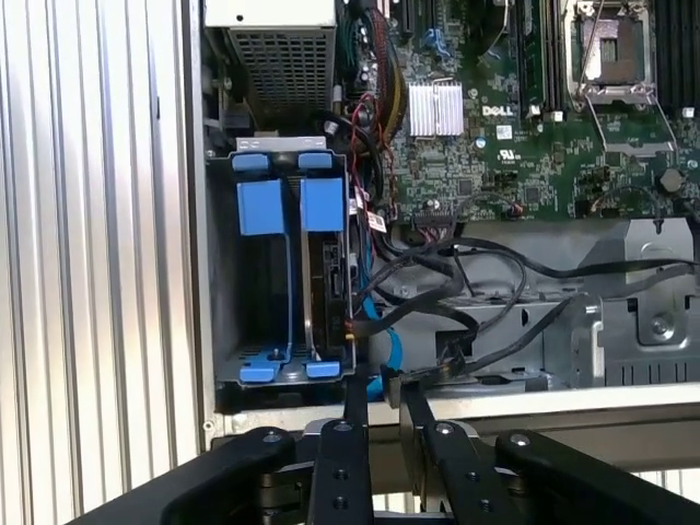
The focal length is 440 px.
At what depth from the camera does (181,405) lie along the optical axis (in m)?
0.357

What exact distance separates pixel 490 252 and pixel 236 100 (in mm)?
241

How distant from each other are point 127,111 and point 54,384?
232mm

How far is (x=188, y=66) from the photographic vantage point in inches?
7.86

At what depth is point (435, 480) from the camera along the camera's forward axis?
9.4 centimetres

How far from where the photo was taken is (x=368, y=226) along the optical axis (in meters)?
0.288

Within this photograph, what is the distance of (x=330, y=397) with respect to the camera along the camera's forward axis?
215 millimetres

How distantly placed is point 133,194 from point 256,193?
0.197 m

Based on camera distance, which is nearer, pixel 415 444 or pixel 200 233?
pixel 415 444

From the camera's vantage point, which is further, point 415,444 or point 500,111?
point 500,111

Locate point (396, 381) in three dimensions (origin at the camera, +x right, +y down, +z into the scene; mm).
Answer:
(20, 47, 182)

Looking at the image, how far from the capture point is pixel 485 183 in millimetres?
362

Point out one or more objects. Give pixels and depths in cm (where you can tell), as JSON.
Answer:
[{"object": "blue wire", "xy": [395, 349]}, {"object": "disk", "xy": [329, 279], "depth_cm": 22.1}]

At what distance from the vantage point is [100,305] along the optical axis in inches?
13.83

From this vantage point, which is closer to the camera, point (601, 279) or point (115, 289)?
point (601, 279)

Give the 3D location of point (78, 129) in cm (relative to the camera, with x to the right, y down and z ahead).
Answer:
(-22.3, -11.4, 35.2)

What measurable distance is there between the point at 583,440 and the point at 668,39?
0.360m

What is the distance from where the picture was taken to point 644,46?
0.371 m
